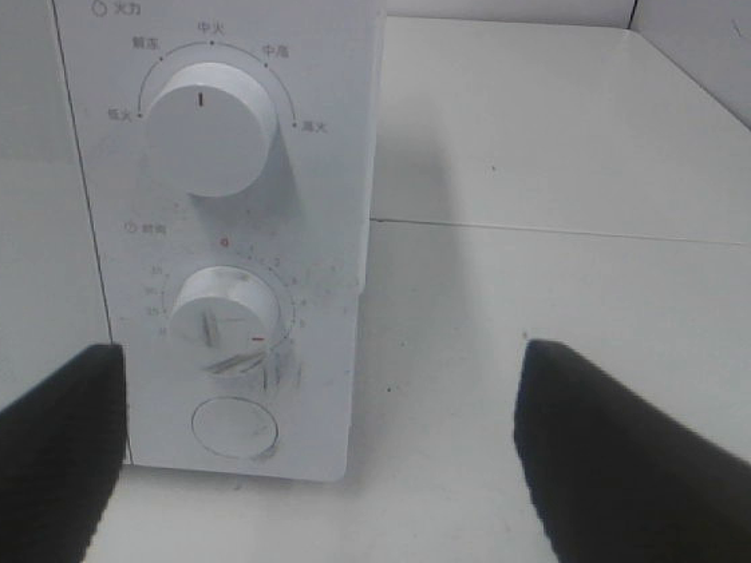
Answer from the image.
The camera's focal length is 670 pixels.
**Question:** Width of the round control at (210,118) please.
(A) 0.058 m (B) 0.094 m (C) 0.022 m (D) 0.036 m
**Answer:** D

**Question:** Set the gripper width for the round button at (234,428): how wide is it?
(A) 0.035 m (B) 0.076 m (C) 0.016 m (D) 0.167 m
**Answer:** A

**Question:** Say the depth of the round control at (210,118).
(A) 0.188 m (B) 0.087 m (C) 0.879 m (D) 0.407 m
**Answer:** A

